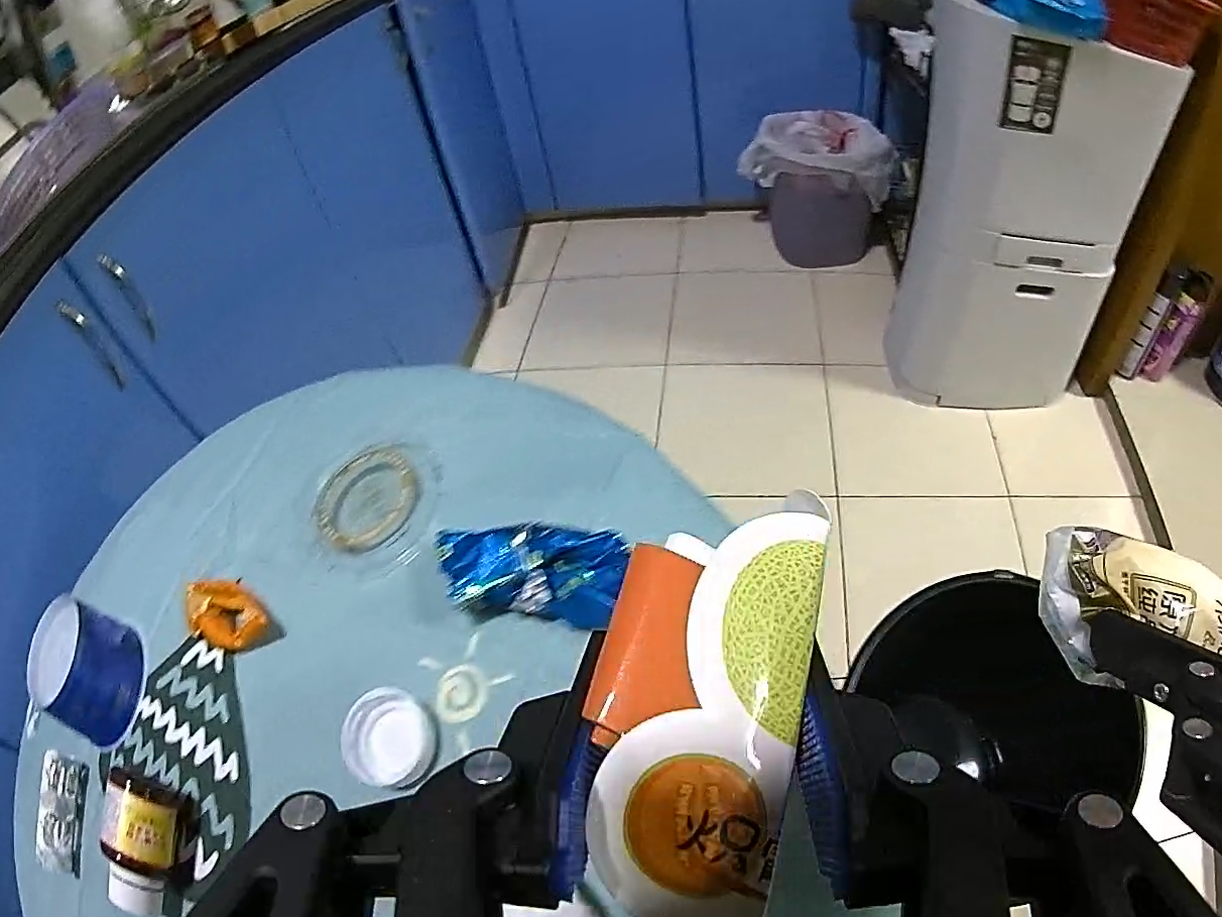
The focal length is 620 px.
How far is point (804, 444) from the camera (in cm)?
103.7
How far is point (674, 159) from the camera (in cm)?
131.5
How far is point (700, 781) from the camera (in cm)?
8.6
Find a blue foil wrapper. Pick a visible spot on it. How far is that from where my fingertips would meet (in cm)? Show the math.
Where the fingertips would meet: at (701, 666), depth ≈ 13.1 cm
Blue foil wrapper: at (561, 573), depth ≈ 23.3 cm
Forward = object depth - fingertip depth = 23.3 - 13.1 = 10.2 cm
Right of the fingertips ≈ -5.4 cm
Down from the fingertips ≈ -0.8 cm
Distance = √(forward² + right² + down²) = √(10.2² + (-5.4)² + (-0.8)²) = 11.6 cm
